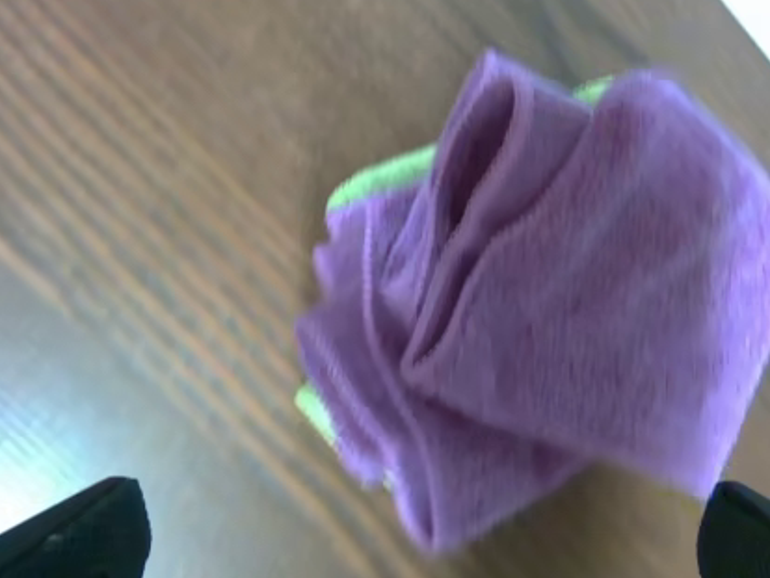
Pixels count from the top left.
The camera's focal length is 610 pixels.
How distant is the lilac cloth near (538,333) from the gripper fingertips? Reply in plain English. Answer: I'd put it at 93 mm.
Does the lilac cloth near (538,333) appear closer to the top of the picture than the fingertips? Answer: Yes.
